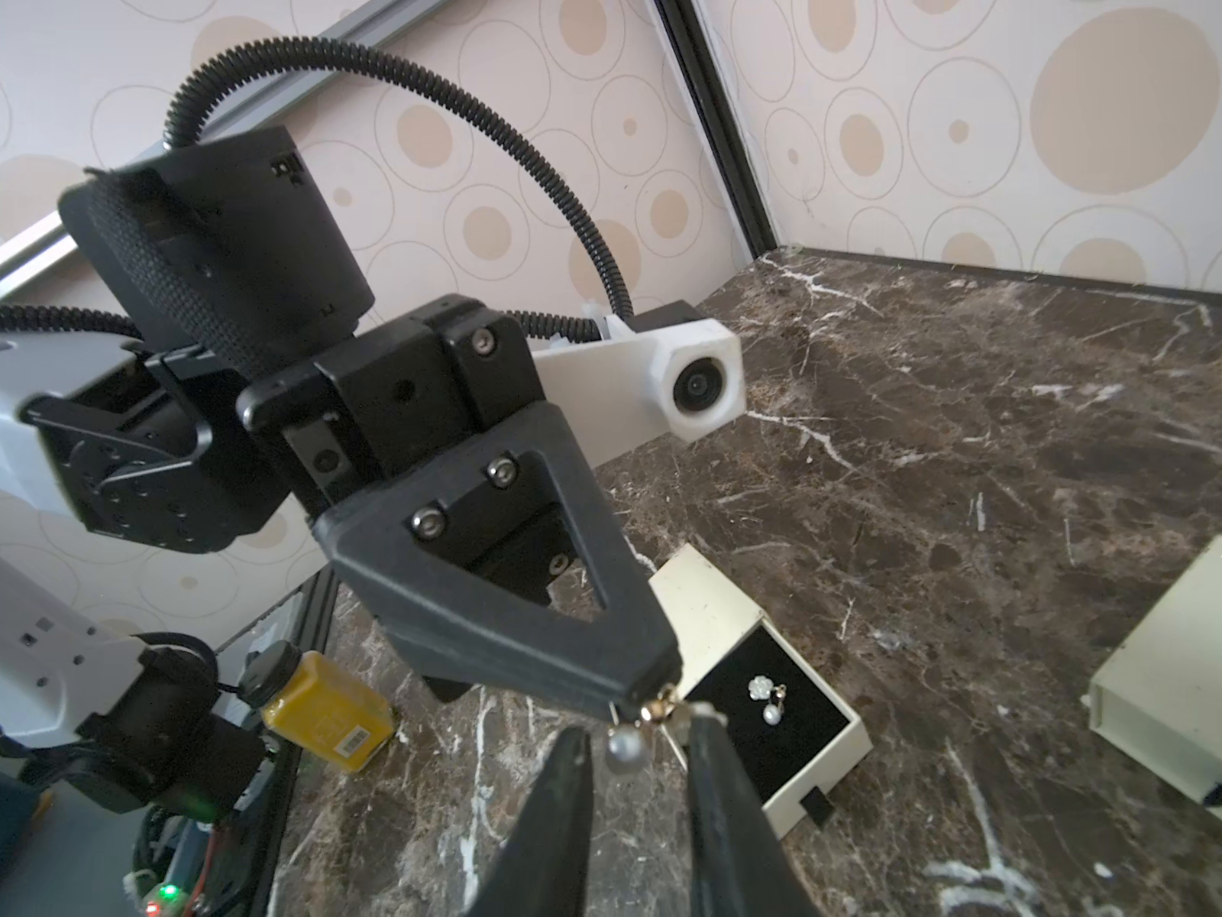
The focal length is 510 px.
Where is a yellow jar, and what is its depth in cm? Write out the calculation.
Position in the image: (313, 701)
Edge pixels: (250, 661), (378, 748)
Size in the image = √((378 − 250)² + (748 − 661)²) = 155 px
True size ≈ 11.1 cm
Distance from the camera = focal length × true size / size in the image = 510 × 11.1 / 155 = 36.5 cm
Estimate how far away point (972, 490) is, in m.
0.304
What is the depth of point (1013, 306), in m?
0.392
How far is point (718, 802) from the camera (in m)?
0.073
